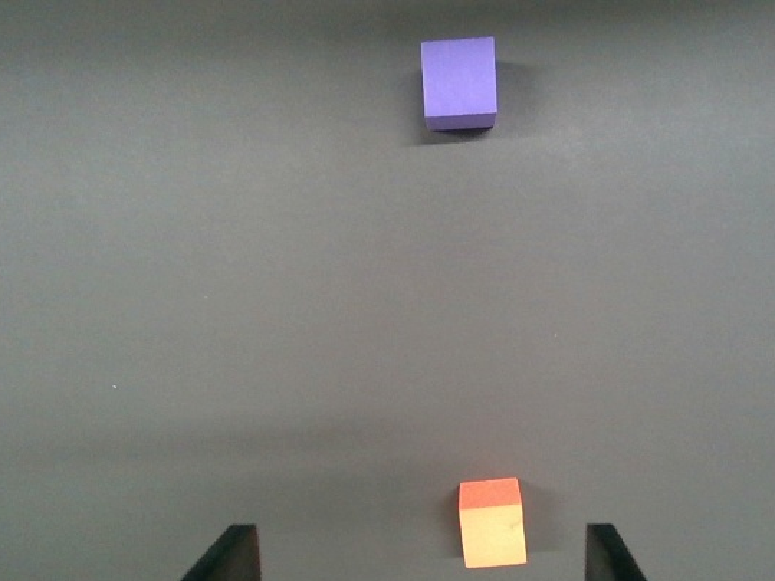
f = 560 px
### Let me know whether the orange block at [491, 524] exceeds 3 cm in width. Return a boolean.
true

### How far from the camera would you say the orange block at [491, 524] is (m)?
0.538 m, roughly.

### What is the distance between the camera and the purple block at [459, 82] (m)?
It's about 0.465 m away.

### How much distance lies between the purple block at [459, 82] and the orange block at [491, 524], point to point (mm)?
401 mm

